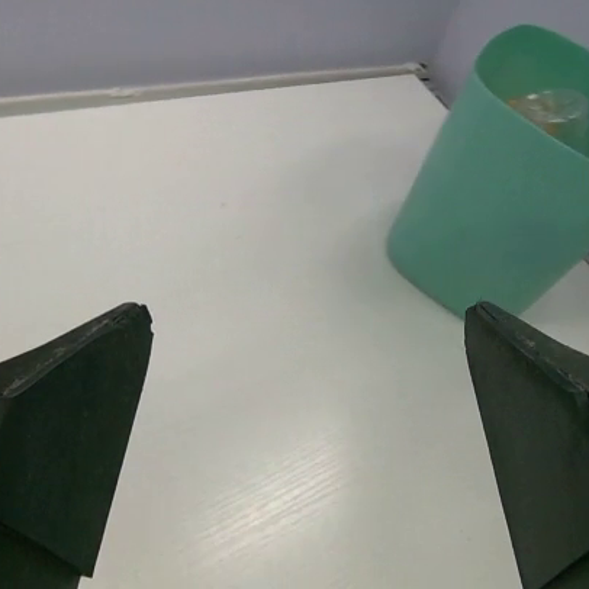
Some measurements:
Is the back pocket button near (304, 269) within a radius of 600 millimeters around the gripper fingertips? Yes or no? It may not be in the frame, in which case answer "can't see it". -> can't see it
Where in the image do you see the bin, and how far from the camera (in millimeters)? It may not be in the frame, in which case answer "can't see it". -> (501, 228), 548 millimeters
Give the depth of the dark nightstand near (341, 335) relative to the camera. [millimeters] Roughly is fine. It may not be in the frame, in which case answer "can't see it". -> can't see it
